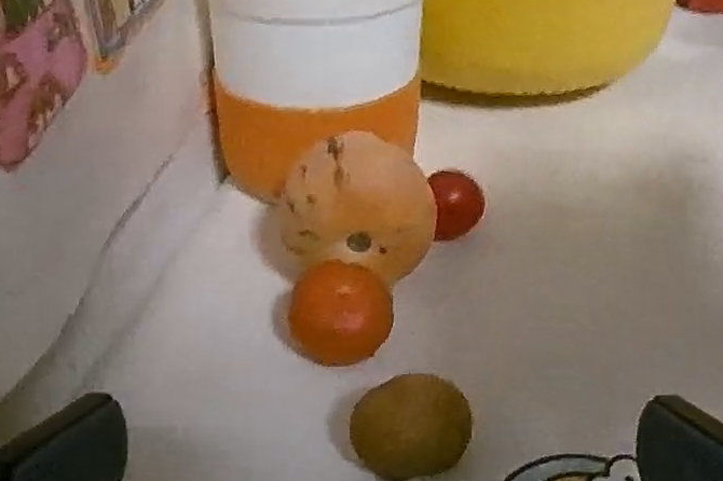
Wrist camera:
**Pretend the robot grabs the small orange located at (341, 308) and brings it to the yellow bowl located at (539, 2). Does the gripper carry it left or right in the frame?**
right

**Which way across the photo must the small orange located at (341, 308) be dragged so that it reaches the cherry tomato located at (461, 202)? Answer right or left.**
right

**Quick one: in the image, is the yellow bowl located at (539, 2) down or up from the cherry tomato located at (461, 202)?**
up

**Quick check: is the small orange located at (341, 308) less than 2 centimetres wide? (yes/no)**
no

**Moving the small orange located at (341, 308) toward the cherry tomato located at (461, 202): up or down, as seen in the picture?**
up

